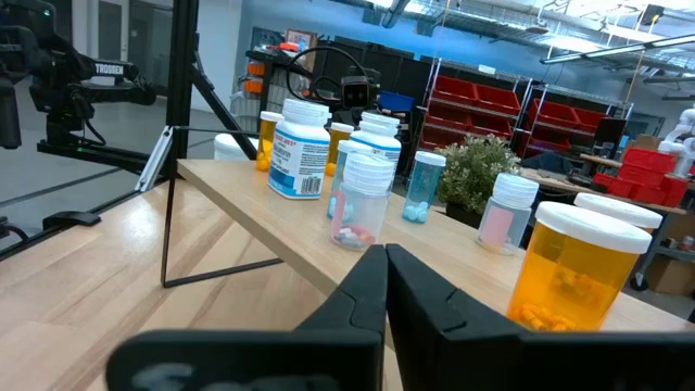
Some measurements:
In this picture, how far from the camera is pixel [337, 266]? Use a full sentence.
The z-distance from the camera to pixel [337, 266] is 20.4 cm.

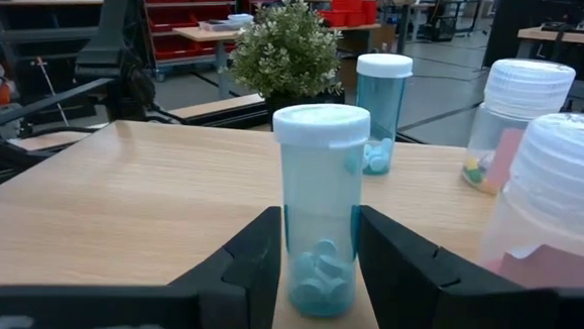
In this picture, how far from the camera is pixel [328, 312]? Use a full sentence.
The z-distance from the camera to pixel [328, 312] is 10.1 cm.

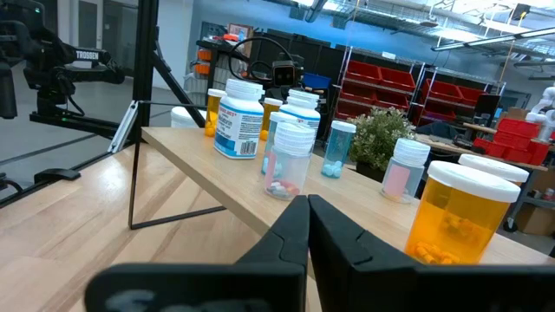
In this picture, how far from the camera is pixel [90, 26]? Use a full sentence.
The z-distance from the camera to pixel [90, 26] is 438.9 cm.

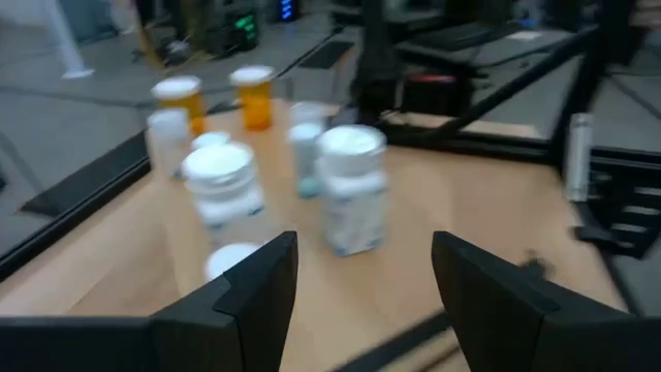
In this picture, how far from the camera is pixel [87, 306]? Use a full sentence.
The z-distance from the camera to pixel [87, 306] is 38.2 cm.

